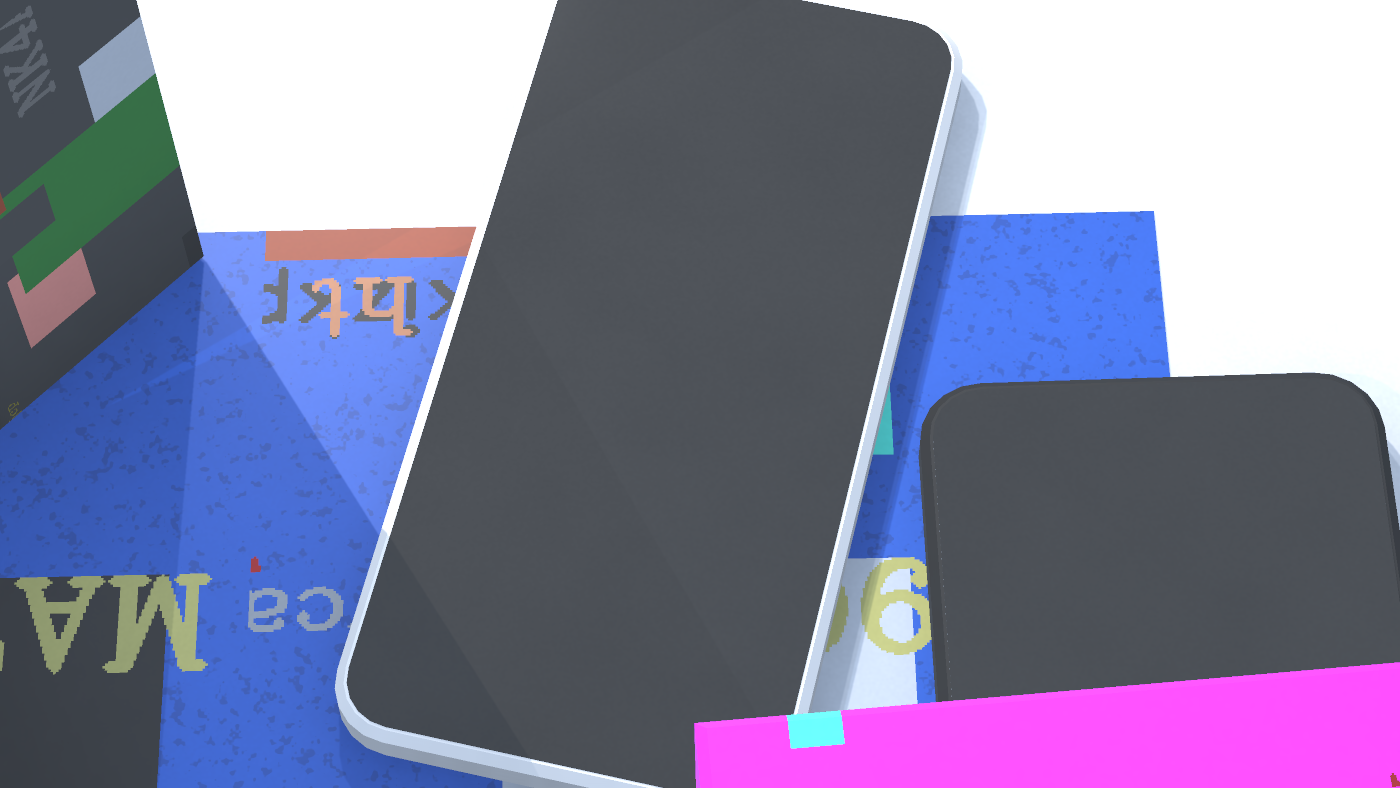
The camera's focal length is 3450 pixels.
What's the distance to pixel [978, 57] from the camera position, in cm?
59.9 cm
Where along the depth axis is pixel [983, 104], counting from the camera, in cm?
59.5 cm
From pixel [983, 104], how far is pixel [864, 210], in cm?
3.5 cm
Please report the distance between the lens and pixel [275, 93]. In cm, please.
59.7 cm
